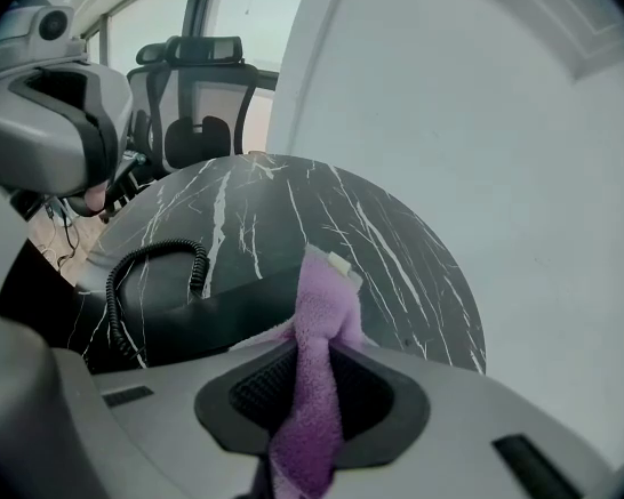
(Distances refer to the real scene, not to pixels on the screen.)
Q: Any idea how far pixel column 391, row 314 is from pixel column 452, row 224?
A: 68.0 cm.
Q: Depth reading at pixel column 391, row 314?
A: 25.2 cm.
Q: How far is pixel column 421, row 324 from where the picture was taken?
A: 25.2 cm.
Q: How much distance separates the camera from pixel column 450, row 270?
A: 37.7 cm.
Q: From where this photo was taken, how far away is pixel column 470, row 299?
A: 33.1 cm.
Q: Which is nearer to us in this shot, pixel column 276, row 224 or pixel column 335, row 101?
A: Pixel column 276, row 224.
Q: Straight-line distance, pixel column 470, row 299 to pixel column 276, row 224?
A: 49.4 cm.
